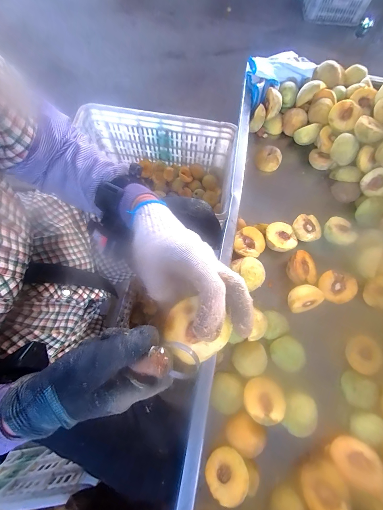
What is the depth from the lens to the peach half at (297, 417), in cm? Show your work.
Edges: (299, 391), (299, 438)
Real size parallel to the image plane ≈ 7.2 cm
Size in the image = 438 − 391 = 47 px
Focal length ≈ 220 px
Distance from the camera = focal length × real size / size in the image = 220 × 7.2 / 47 = 33.7 cm
